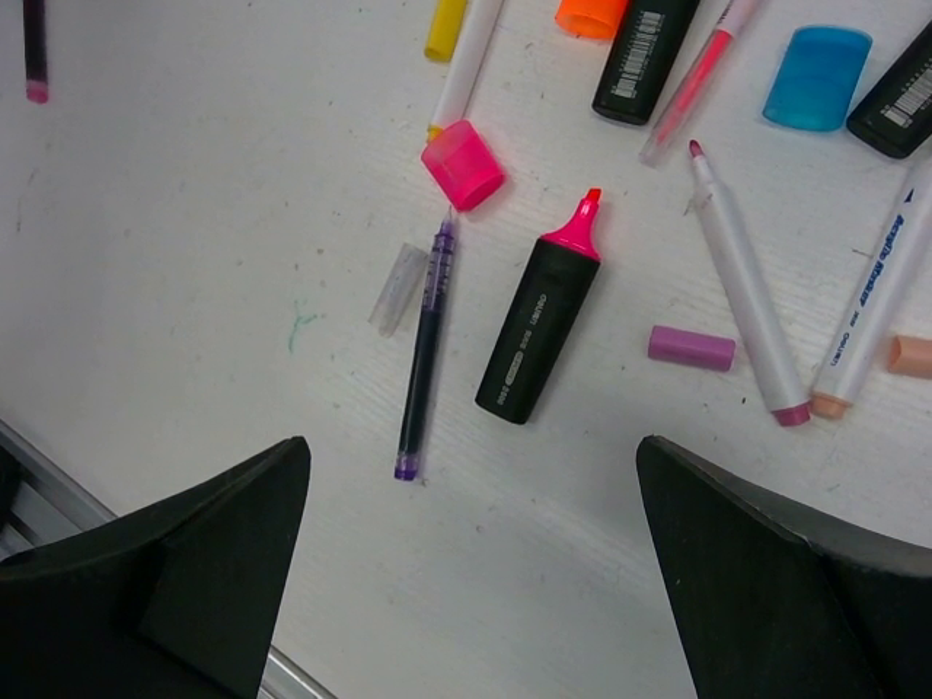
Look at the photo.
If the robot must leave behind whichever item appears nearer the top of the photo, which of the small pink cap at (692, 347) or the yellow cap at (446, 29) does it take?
the small pink cap

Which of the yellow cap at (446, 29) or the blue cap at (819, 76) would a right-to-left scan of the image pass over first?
the blue cap

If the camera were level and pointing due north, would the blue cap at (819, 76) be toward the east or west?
east

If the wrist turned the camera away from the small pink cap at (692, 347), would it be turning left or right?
left

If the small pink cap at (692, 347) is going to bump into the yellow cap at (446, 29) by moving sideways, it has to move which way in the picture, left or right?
left

